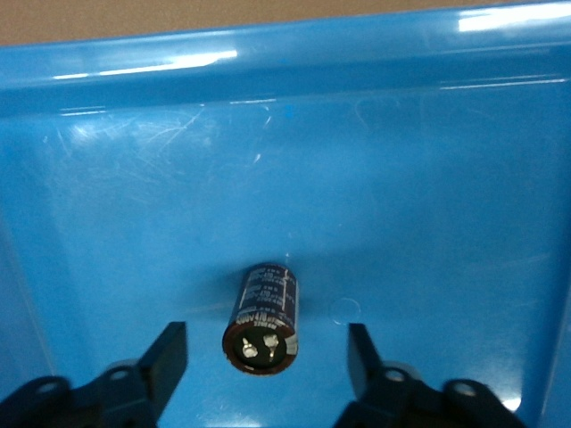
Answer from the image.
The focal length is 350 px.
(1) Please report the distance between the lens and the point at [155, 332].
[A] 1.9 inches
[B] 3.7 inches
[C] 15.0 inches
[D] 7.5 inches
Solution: [D]
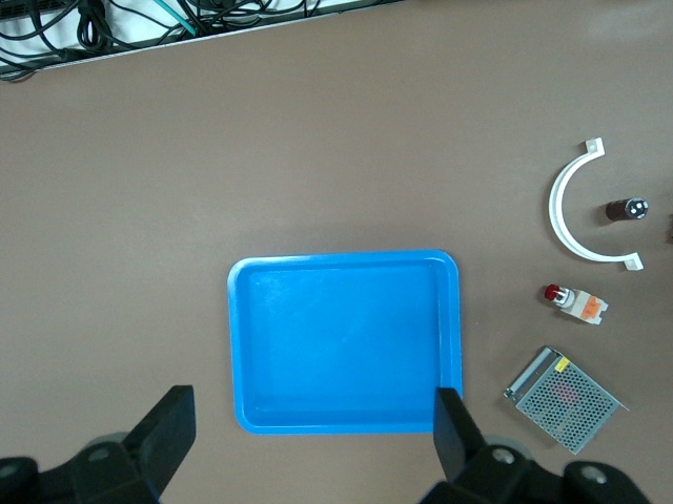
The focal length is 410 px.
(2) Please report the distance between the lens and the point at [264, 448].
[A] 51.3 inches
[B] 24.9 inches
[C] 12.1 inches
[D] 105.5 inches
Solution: [B]
